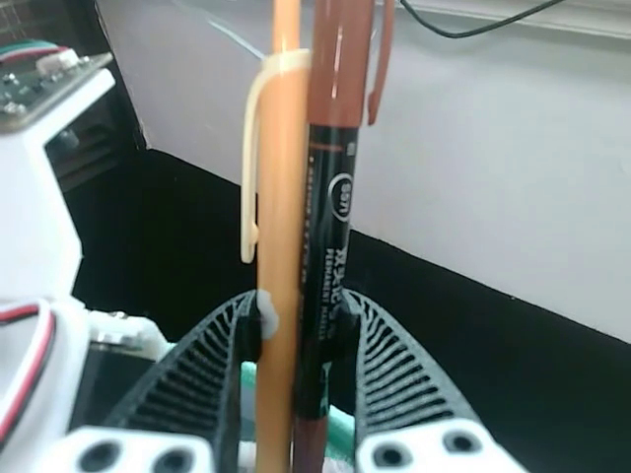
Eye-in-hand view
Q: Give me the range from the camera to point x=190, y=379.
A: 3.8 in, roughly.
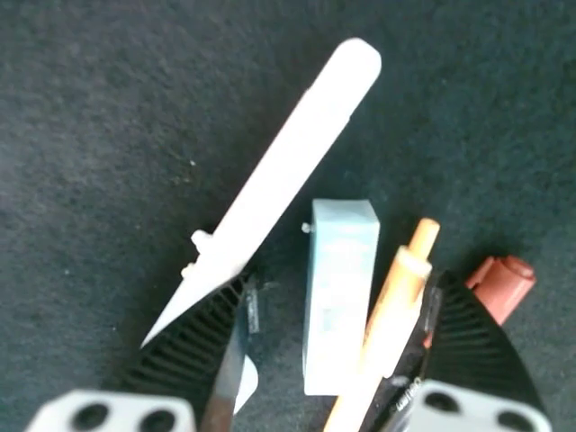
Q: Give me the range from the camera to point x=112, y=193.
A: 4.9 in, roughly.
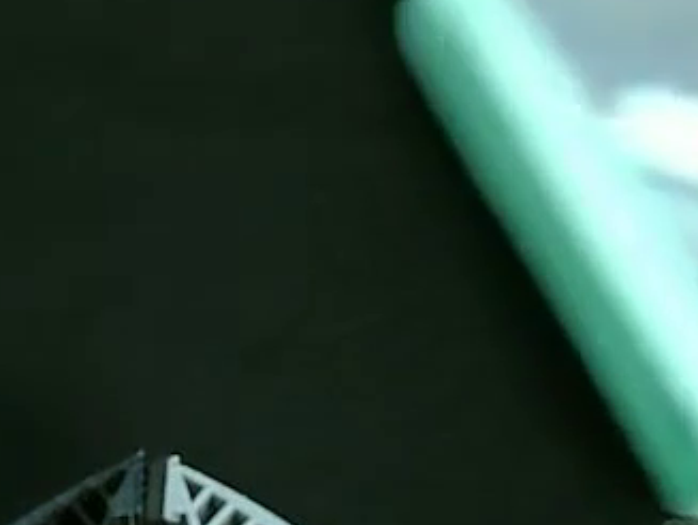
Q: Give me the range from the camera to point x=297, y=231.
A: 7.6 in, roughly.
